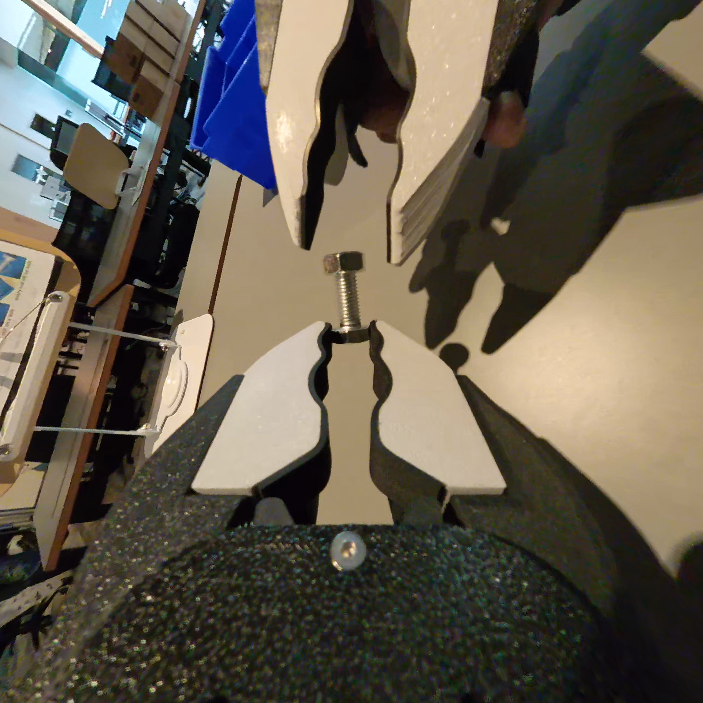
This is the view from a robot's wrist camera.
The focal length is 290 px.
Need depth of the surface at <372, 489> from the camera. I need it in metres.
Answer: 0.199 m.
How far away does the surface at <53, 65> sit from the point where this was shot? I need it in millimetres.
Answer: 4874 mm.
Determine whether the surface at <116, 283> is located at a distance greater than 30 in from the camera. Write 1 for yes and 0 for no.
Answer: 1
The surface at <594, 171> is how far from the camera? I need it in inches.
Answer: 6.2 in.
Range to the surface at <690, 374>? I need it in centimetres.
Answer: 11.7 cm.
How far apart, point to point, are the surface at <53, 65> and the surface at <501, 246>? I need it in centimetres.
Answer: 830.6 cm.
